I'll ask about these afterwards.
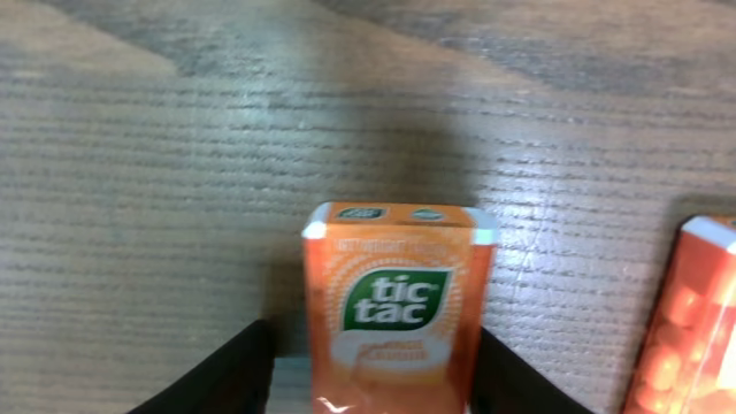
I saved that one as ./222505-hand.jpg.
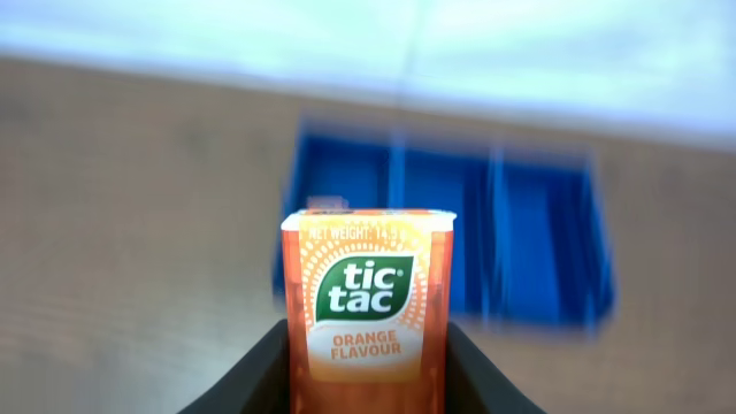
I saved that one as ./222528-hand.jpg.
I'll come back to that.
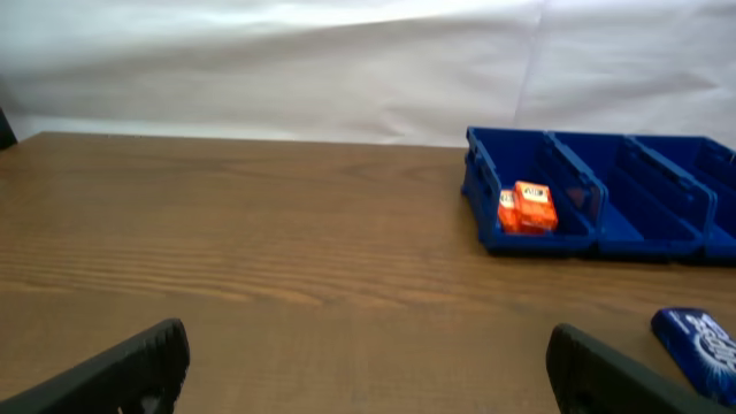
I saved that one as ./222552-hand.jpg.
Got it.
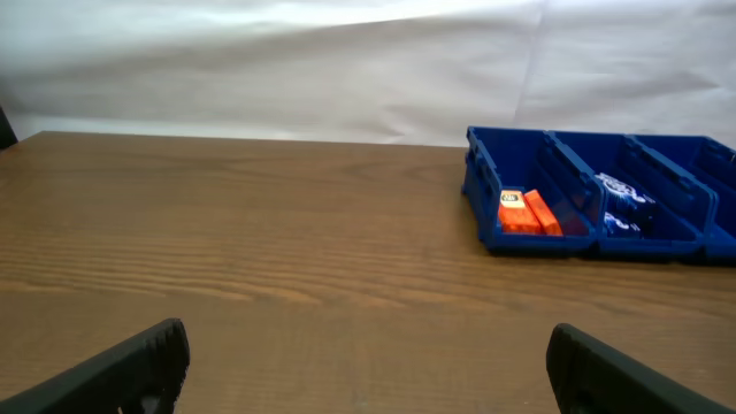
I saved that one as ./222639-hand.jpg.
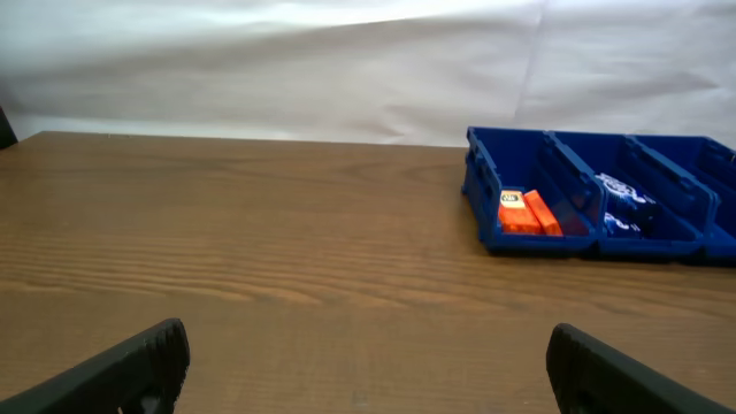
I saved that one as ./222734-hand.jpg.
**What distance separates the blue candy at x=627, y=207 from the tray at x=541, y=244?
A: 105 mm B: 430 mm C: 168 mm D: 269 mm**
A

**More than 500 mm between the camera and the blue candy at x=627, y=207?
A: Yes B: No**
B

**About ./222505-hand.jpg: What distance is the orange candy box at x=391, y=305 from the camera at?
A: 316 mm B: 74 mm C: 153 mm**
B

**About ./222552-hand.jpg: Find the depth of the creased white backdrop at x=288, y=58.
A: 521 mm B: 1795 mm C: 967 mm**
A

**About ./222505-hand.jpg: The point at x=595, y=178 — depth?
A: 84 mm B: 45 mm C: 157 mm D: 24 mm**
A

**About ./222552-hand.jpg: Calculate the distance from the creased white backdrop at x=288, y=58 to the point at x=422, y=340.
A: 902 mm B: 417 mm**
B

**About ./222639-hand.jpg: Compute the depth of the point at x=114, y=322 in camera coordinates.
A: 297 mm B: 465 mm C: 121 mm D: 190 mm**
A

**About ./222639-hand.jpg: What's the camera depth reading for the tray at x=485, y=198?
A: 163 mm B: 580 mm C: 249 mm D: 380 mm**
D

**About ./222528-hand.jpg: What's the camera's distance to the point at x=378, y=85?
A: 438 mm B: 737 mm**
A

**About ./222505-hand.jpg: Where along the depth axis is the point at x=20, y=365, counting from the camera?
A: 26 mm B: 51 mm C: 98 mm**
C

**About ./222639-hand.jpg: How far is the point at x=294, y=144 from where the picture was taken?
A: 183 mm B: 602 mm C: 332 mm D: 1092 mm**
B

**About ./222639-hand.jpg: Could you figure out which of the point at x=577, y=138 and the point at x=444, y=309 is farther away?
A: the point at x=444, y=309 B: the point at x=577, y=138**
B

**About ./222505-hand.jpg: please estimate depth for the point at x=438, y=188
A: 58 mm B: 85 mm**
B

